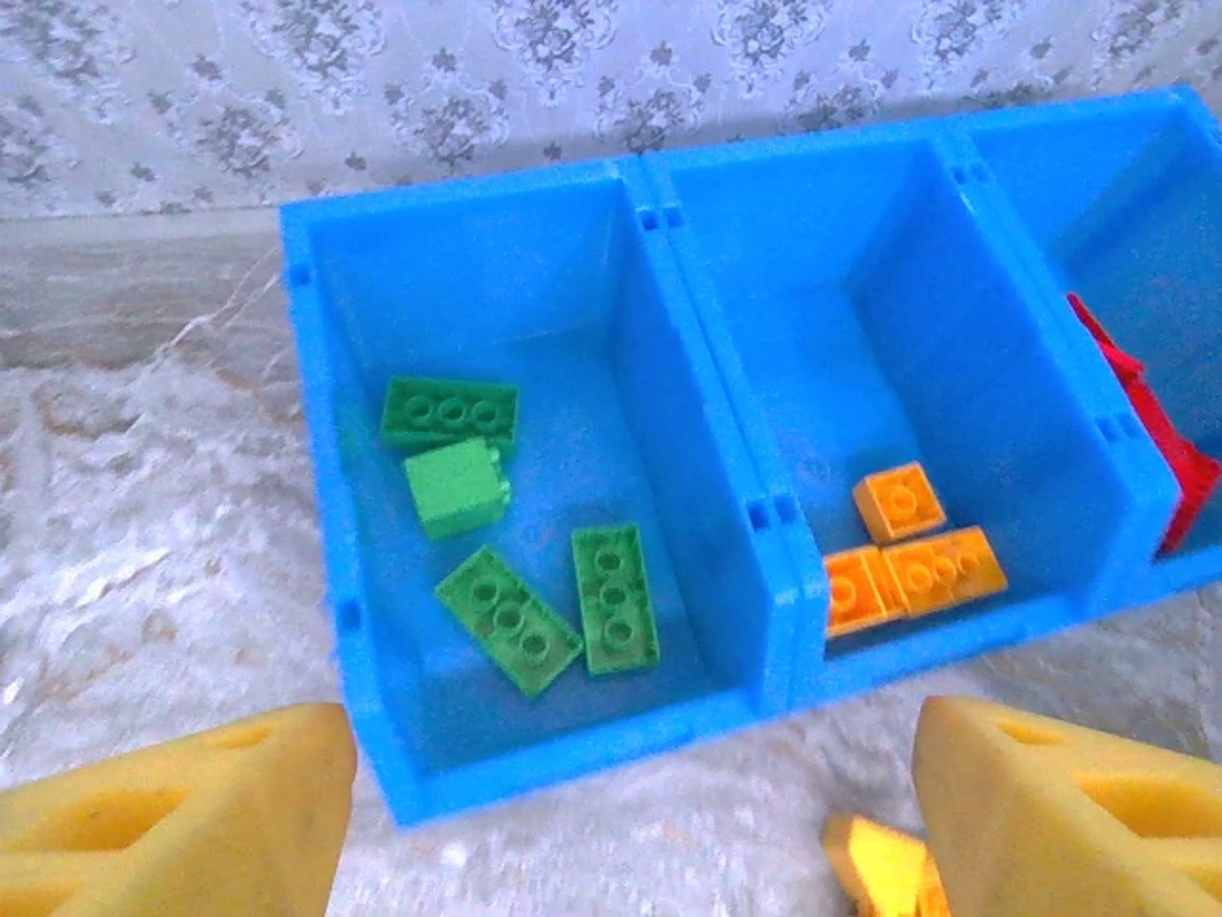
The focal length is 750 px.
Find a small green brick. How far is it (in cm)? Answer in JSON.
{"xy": [520, 631], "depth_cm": 33.1}
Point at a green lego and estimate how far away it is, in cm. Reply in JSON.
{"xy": [461, 488], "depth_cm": 34.0}
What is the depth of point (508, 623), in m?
0.334
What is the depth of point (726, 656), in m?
0.312
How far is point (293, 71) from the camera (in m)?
0.377
